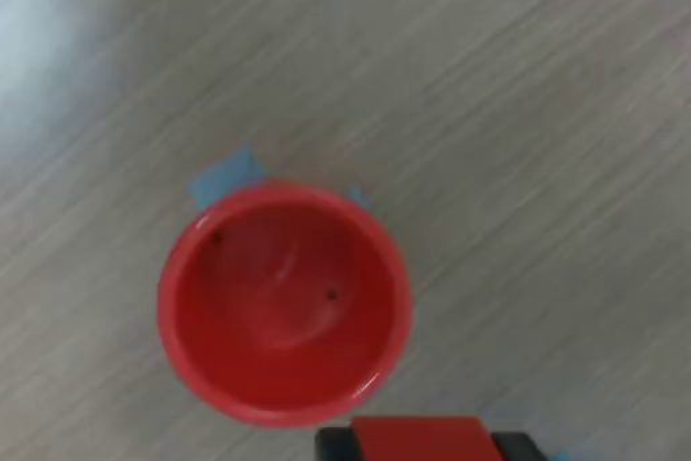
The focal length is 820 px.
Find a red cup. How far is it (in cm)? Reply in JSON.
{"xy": [286, 292], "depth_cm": 37.8}
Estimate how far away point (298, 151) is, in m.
0.37
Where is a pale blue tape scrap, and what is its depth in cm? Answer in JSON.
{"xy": [237, 172], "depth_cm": 37.4}
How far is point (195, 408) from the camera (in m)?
0.39
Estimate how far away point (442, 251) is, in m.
0.38
